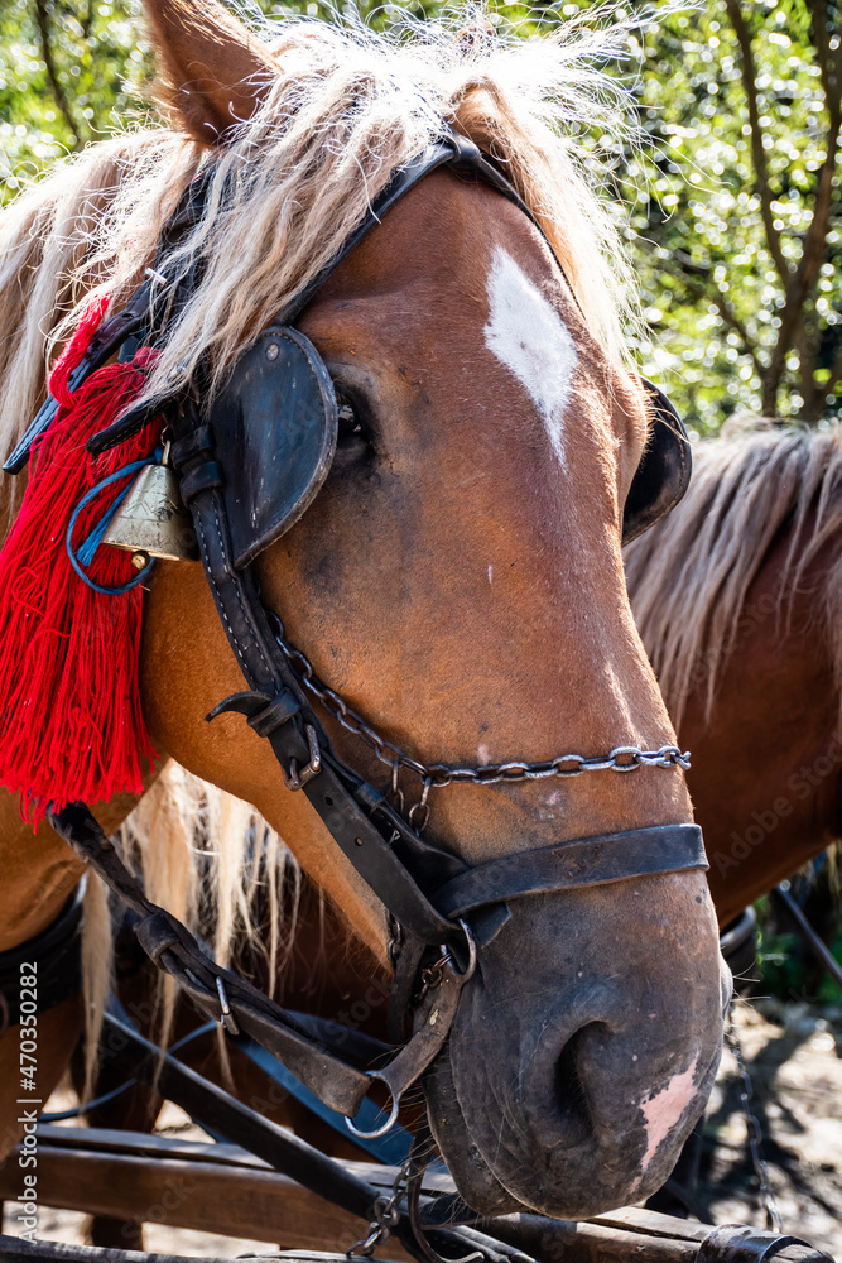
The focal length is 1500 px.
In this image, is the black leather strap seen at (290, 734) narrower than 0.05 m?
yes
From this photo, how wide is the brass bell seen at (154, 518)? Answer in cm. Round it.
That'd be about 5 cm.
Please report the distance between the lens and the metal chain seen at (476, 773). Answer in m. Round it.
0.80 m or so.
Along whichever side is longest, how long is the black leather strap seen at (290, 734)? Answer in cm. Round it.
Around 31 cm long.
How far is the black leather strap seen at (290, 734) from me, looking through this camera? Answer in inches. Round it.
I'd estimate 33 in.
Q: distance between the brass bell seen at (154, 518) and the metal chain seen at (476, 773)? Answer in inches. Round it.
approx 10 in
